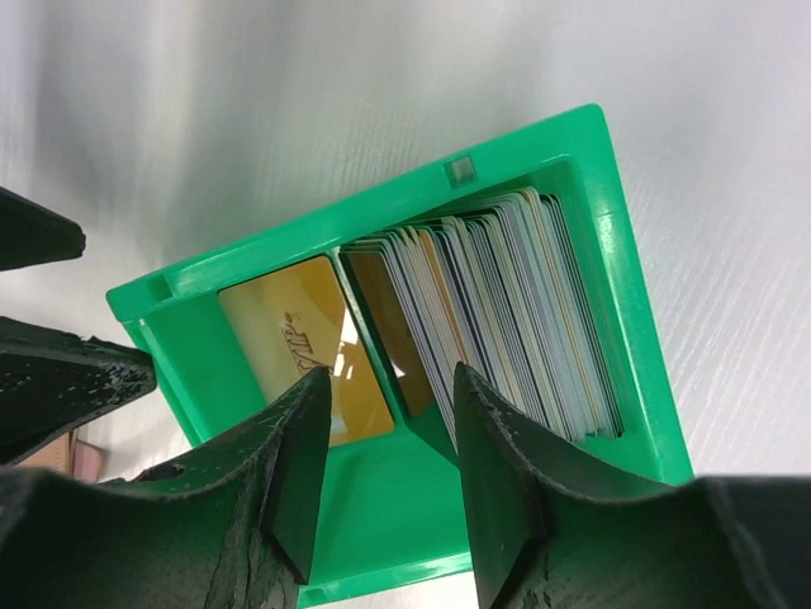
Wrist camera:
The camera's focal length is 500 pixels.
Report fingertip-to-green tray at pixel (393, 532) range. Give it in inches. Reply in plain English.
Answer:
2.6 in in a straight line.
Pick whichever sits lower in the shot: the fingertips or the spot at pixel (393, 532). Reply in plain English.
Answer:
The spot at pixel (393, 532) is lower in the shot.
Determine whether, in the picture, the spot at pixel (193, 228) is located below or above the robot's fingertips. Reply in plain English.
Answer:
The spot at pixel (193, 228) appears above the robot's fingertips in the picture.
